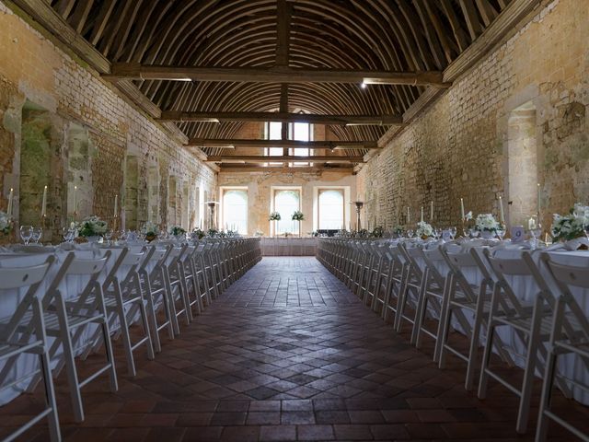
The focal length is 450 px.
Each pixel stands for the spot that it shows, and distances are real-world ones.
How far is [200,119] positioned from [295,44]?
144 inches

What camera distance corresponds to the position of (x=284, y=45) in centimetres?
797

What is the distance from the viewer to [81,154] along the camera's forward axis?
747 cm

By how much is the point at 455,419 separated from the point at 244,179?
19191mm

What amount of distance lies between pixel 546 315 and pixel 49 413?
2192 mm

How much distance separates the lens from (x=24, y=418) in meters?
2.00

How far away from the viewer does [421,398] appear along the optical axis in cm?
226

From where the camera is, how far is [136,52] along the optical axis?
8.40 metres

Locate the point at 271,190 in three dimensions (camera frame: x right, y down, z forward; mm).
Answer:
(-1076, -1413, 20672)

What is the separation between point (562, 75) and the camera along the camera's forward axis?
201 inches

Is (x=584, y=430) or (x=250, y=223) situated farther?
(x=250, y=223)

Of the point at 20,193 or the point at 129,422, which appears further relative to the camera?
the point at 20,193

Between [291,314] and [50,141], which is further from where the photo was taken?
[50,141]

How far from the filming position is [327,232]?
50.9 ft

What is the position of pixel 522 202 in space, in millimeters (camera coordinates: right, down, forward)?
(3244, -269, 6422)

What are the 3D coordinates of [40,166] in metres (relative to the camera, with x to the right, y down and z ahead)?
(-3.59, -0.77, 6.38)

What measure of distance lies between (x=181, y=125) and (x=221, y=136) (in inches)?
159

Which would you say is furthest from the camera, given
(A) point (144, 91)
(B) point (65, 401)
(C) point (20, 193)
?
(A) point (144, 91)

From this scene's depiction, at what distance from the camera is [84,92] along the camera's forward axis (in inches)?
287

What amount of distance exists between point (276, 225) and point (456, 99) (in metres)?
13.3

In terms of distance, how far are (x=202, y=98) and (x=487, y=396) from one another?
39.9 ft

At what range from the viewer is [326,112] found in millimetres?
17938

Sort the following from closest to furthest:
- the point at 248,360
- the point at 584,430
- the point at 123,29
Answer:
the point at 584,430, the point at 248,360, the point at 123,29
